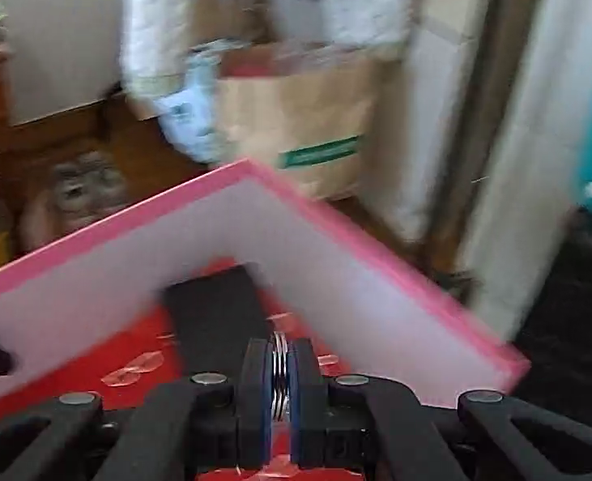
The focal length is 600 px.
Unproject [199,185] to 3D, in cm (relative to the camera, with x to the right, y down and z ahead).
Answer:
(-5.8, -3.3, 36.0)

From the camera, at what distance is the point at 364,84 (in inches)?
47.50

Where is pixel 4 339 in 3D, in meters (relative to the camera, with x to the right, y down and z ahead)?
(-0.162, 0.057, 0.307)

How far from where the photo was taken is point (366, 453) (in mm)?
90

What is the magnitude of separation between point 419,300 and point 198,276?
0.534 ft

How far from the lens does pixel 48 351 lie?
340 millimetres

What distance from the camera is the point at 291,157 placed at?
1195 millimetres

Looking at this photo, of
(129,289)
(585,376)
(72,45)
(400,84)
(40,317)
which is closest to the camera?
(40,317)

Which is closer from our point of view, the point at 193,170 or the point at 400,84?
the point at 400,84

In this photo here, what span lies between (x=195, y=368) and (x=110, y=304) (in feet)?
0.22

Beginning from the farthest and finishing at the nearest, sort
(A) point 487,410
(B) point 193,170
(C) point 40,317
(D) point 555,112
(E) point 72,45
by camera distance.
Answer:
(B) point 193,170
(E) point 72,45
(D) point 555,112
(C) point 40,317
(A) point 487,410

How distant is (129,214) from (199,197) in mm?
50

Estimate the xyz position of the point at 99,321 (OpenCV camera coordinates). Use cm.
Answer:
(-12.2, 5.1, 35.9)

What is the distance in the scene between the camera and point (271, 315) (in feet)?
1.30

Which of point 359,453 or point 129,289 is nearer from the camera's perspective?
point 359,453

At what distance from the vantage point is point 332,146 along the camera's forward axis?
123.0 cm

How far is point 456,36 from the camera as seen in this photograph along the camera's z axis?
45.72 inches

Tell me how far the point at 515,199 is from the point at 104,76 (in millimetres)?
1168

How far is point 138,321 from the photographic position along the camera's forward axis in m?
0.39

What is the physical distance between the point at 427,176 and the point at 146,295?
1.09 metres

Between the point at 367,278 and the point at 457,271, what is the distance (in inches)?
40.04

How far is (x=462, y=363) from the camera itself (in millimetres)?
306

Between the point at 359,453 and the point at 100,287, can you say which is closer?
the point at 359,453
